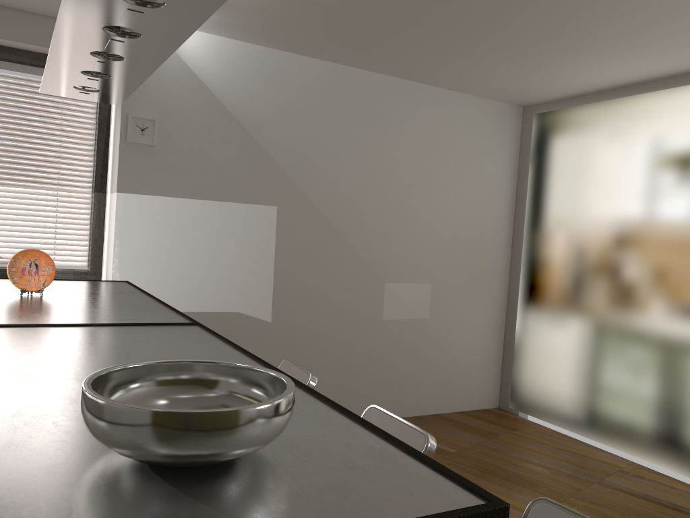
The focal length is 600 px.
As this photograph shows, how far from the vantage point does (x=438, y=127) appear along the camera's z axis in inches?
195

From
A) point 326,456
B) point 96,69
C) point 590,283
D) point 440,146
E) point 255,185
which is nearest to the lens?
point 326,456

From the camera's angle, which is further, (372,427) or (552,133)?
(552,133)

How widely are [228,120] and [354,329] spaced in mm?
1842

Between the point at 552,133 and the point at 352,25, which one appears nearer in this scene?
the point at 352,25

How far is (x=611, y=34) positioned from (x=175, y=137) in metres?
2.75

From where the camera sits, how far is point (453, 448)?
431 centimetres

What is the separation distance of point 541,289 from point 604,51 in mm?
2054

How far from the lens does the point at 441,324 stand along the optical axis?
5.12 metres

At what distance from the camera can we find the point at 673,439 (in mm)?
4044

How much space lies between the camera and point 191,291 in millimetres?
4046

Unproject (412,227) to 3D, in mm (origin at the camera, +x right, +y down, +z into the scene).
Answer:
(556, -257, 4903)

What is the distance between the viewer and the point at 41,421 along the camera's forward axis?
0.99 m

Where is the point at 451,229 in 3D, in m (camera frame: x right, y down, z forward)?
(0.91, -0.25, 5.10)

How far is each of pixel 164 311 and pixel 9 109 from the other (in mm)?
2298

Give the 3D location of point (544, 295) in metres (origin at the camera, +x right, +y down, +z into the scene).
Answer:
(1.69, 0.31, 5.07)

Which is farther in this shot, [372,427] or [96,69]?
[96,69]

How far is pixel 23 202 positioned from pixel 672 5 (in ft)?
12.8

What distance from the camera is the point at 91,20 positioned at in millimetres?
1566

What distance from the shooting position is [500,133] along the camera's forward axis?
5.30 meters

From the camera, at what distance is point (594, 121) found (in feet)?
15.5

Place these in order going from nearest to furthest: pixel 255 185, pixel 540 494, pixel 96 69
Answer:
pixel 96 69 → pixel 540 494 → pixel 255 185

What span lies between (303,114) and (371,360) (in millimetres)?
1981
